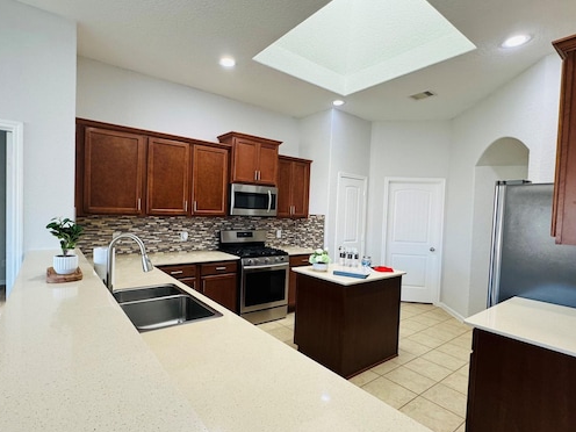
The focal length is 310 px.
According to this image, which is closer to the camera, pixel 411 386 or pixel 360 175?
pixel 411 386

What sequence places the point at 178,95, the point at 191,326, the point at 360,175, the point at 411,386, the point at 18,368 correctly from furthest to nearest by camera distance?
the point at 360,175, the point at 178,95, the point at 411,386, the point at 191,326, the point at 18,368

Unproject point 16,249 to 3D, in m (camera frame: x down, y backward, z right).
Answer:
(0.26, -2.21, -2.11)

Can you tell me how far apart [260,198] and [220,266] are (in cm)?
117

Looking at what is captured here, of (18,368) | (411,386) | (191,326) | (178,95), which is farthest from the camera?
(178,95)

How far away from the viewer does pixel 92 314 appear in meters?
1.09

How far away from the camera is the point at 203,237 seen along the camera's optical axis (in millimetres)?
4085

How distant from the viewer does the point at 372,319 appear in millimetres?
2965

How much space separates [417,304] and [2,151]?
760cm

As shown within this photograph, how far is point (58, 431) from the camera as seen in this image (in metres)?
0.49

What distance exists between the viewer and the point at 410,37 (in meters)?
3.36

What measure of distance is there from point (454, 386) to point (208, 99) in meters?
4.15

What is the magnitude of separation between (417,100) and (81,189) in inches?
165

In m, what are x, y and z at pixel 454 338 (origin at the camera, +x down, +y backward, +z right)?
(1.48, -3.88, 1.97)

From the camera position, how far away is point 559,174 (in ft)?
5.44

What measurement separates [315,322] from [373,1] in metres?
3.37

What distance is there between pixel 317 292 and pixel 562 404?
1.73 m

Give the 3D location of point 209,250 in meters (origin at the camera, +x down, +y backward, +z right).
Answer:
(0.47, -4.12, -1.08)

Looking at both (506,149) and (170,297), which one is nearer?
(170,297)

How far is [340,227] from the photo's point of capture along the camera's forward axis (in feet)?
16.3

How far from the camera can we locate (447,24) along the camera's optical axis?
10.2 feet

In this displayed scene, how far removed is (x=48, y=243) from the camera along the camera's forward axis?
7.75 ft

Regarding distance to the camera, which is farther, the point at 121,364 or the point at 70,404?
the point at 121,364
